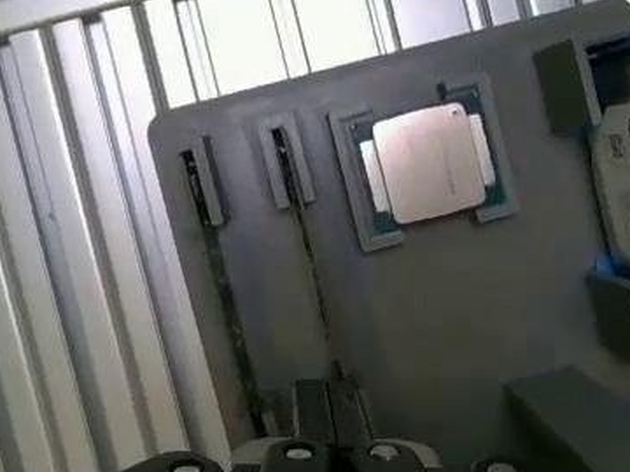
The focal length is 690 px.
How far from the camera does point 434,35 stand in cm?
28.6

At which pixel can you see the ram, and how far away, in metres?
(307, 263), 0.285 metres

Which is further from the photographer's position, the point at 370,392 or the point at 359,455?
the point at 370,392

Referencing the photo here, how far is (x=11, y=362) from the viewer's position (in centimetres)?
28.8

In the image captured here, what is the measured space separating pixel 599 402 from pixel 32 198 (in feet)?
0.77

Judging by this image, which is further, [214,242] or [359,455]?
[214,242]

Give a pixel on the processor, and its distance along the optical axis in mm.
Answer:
(429, 163), 271 mm

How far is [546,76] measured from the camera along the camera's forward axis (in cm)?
27.5

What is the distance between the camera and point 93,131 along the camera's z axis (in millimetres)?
283

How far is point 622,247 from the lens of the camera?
27.6cm

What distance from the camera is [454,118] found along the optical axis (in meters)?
0.27

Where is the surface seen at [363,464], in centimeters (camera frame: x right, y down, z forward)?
(0.7, 3.5, 10.8)

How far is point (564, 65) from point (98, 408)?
23.3 cm

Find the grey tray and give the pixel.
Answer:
[450,340]

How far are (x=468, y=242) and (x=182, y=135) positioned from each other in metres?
0.12

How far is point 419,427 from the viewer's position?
294 mm

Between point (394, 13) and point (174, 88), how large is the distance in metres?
0.10

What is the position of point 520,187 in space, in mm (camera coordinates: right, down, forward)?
(84, -20, 288)

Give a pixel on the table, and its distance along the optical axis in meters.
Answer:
(63, 200), 0.284 meters

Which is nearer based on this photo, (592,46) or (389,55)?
(592,46)

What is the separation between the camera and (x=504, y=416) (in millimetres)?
296
